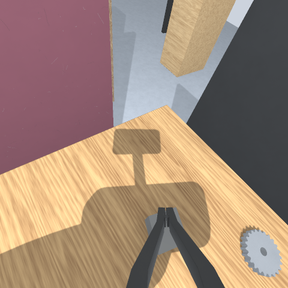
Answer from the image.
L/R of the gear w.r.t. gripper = Right.
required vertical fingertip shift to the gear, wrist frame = 3.1 inches down.
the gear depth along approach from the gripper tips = 1.0 inches.
